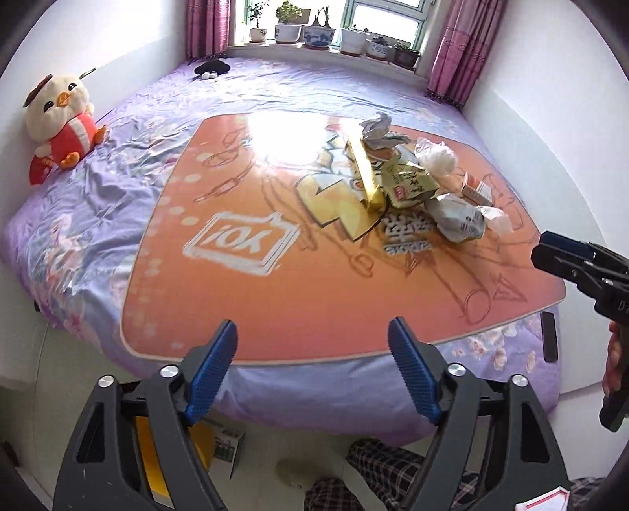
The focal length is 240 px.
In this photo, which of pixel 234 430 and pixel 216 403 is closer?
pixel 216 403

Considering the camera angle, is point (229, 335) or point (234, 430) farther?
point (234, 430)

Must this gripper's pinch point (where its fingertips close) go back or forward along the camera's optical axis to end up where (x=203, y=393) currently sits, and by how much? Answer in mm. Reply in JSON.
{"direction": "back", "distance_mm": 58}

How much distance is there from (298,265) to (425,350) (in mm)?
126

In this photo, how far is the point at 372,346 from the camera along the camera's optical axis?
0.162 meters

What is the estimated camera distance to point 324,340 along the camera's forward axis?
161 mm

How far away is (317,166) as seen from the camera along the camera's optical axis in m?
0.272

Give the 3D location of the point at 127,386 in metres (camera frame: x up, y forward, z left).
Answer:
(-0.051, 0.065, 0.074)

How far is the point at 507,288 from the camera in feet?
0.679

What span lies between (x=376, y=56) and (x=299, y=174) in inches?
68.09

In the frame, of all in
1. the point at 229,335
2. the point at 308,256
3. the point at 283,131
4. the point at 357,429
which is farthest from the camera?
the point at 357,429

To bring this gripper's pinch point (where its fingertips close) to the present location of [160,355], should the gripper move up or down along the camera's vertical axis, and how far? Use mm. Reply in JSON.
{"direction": "down", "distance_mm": 33}

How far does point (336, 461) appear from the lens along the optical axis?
63.8 cm

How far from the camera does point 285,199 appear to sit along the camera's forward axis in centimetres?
23.3

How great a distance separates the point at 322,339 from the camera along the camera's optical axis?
0.161m

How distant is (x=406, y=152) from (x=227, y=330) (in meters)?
0.354

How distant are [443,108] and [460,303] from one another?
1644mm

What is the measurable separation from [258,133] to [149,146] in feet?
2.213

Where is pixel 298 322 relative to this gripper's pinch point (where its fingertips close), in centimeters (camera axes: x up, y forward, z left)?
(-1.0, 3.6, 1.1)

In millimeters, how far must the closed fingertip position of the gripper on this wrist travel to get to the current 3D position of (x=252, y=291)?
64

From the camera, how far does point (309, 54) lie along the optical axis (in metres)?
1.268

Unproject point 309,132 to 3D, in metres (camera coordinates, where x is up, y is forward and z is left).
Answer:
(0.187, 0.324, 0.006)

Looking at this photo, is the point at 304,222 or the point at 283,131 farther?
the point at 283,131

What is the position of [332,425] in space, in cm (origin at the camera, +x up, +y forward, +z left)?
(-28.5, 34.4, -3.2)

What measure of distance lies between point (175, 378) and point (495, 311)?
0.264m

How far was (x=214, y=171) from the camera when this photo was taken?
249 millimetres

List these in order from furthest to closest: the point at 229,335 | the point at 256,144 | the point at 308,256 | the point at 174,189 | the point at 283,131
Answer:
the point at 283,131 > the point at 256,144 > the point at 174,189 > the point at 308,256 > the point at 229,335
